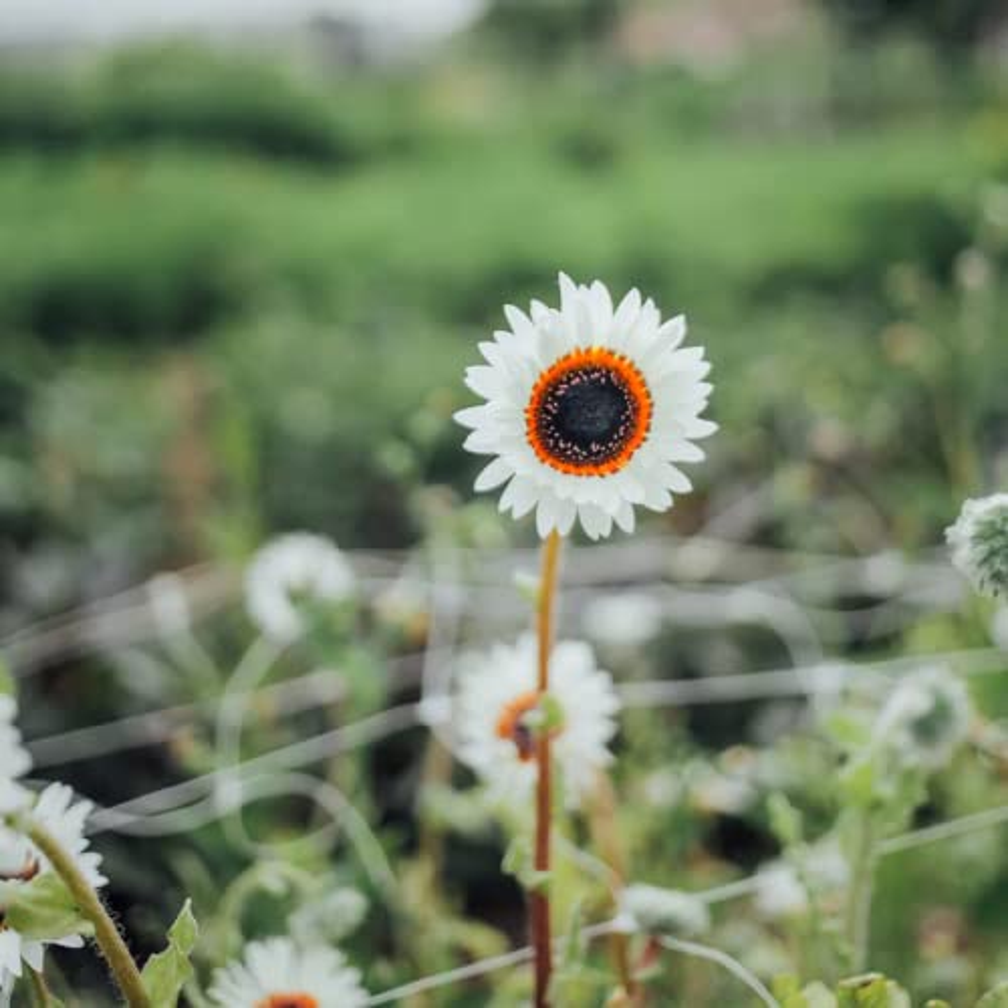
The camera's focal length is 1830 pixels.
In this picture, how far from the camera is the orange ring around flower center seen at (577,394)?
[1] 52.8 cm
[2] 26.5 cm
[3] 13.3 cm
[1]
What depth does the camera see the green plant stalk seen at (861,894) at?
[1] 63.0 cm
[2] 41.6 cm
[1]
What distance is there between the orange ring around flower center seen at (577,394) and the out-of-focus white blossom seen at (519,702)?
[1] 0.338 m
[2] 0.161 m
[2]
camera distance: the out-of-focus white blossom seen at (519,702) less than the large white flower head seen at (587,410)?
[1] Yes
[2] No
[2]
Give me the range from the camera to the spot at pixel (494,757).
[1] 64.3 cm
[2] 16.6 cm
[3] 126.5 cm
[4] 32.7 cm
[1]
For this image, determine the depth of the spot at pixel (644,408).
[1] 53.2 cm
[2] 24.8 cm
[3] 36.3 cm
[1]
